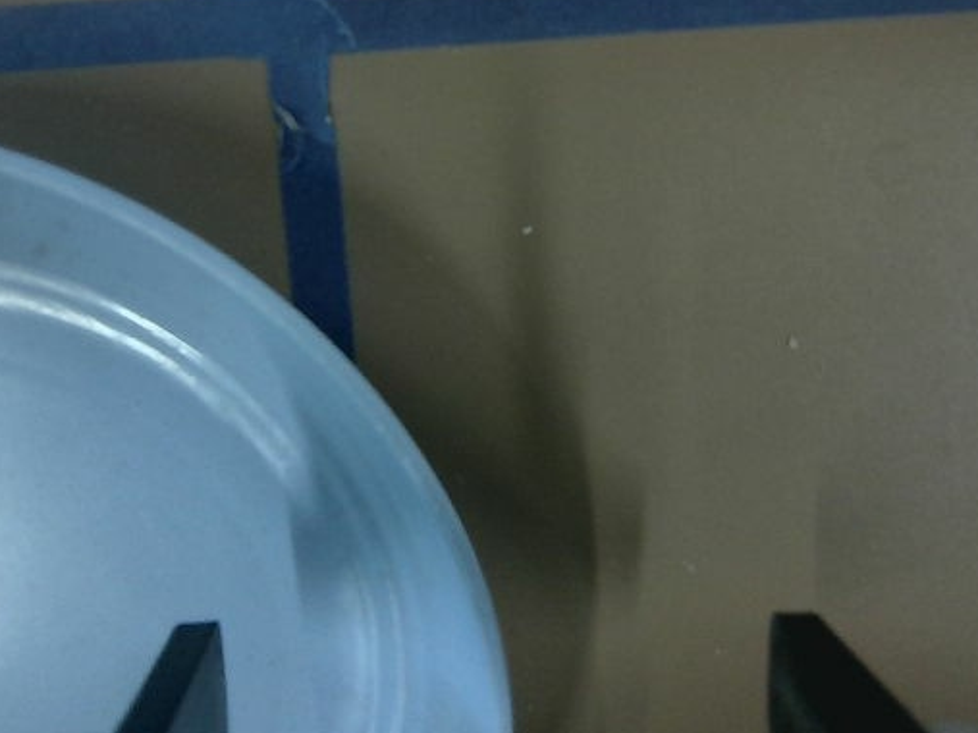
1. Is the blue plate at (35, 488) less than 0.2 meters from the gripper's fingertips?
Yes
